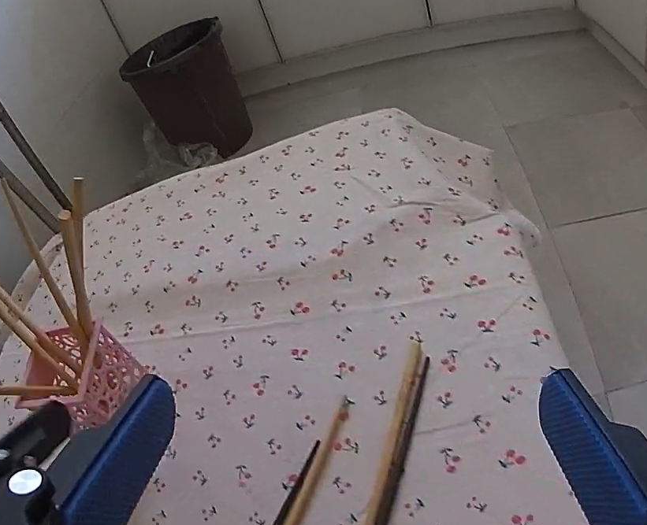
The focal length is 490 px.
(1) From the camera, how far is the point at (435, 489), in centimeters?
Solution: Its depth is about 28.6cm.
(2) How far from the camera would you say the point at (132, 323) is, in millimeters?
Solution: About 474mm.
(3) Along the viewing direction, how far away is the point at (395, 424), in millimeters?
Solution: It's 321mm away.
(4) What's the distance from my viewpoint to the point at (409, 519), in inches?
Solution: 10.9in or so.
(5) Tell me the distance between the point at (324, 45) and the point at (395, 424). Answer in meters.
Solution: That's roughly 1.084m.
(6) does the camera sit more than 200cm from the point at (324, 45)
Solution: no
